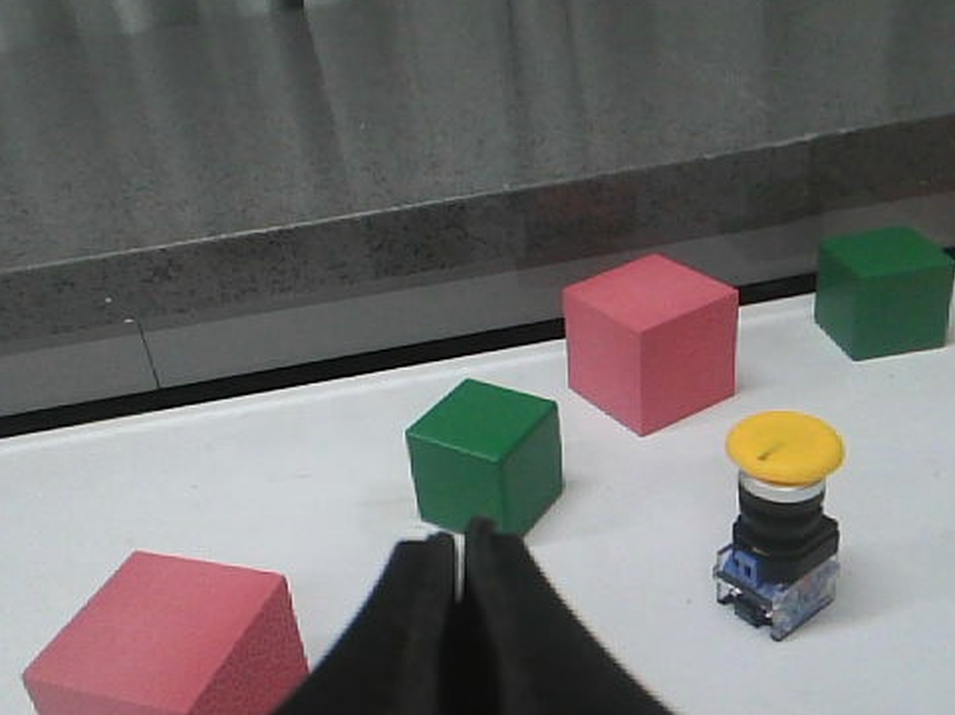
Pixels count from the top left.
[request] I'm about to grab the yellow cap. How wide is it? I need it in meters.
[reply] 0.037 meters.
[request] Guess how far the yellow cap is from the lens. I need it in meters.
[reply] 0.333 meters.
